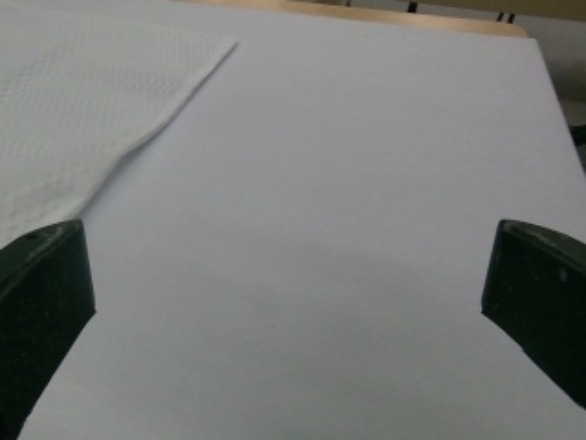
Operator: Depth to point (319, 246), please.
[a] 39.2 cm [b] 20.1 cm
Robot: b
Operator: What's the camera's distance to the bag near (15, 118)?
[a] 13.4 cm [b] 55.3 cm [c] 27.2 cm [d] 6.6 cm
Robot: c
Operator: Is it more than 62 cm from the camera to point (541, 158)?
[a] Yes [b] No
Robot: b
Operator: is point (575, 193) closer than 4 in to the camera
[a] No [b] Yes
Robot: a
